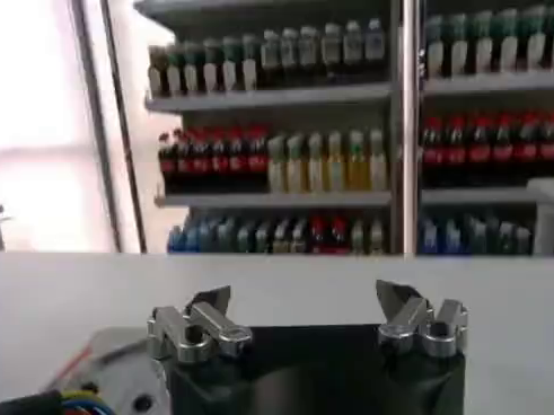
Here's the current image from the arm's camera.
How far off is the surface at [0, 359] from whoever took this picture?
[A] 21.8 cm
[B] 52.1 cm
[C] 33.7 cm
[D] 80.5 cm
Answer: [C] 33.7 cm
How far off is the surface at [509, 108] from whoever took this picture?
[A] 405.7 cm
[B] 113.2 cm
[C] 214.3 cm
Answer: [B] 113.2 cm
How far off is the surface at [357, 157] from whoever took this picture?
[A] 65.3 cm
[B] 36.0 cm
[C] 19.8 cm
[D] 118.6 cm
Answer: [D] 118.6 cm
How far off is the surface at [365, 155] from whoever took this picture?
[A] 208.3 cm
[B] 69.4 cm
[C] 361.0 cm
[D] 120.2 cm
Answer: [D] 120.2 cm
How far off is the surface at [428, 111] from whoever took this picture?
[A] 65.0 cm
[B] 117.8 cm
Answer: [B] 117.8 cm
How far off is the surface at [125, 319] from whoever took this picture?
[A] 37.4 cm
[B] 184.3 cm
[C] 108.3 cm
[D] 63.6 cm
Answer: [A] 37.4 cm
